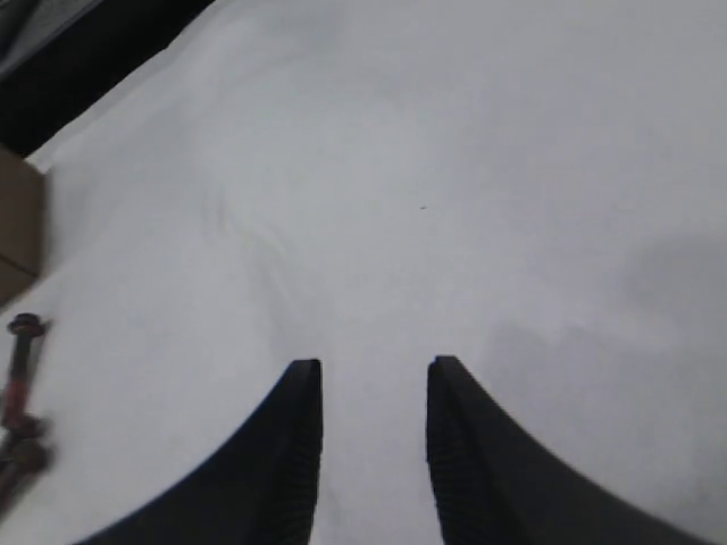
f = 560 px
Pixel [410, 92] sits 31.0 cm from the camera.
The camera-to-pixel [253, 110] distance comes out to 37.3 cm.
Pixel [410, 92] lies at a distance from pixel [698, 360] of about 19.9 cm.
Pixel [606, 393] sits 18.2 cm from the camera.
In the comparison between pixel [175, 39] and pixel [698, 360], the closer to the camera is pixel [698, 360].
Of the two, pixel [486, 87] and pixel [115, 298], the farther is pixel [115, 298].
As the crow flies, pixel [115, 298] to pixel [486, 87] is 24.2 cm.
